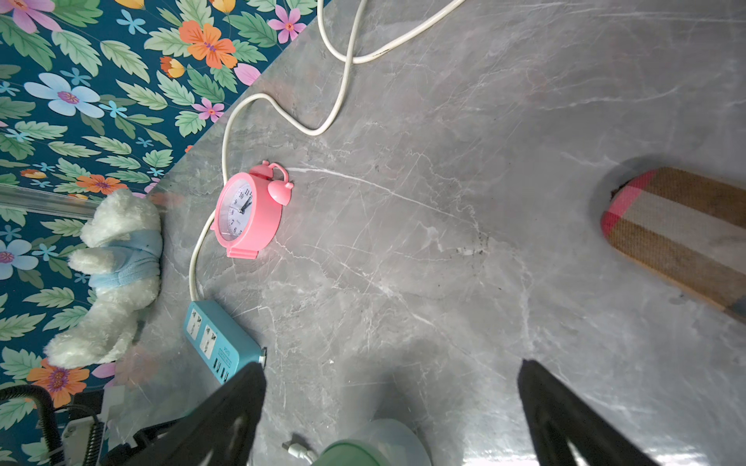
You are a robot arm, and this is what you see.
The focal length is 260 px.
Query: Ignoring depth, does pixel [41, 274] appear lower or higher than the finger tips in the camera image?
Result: higher
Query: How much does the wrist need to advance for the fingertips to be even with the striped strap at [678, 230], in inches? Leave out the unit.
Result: 2.8
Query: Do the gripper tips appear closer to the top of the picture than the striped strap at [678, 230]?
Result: no
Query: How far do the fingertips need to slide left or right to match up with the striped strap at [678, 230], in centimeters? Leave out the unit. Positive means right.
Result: +16.7
